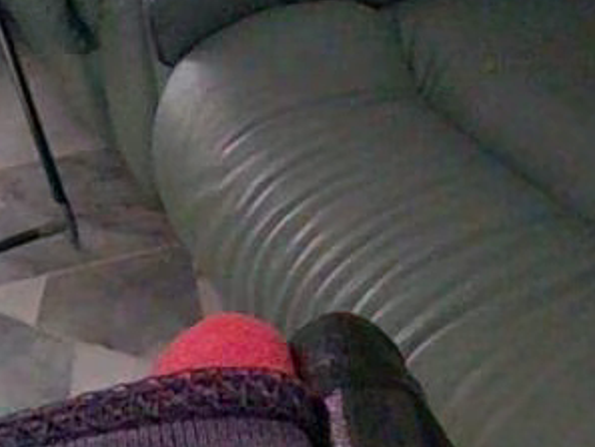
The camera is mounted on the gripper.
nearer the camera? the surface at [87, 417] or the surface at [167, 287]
surface at [87, 417]

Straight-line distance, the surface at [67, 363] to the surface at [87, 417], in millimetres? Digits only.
925

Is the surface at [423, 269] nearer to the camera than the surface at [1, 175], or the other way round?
surface at [423, 269]

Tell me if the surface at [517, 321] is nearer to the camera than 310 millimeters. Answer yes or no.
No

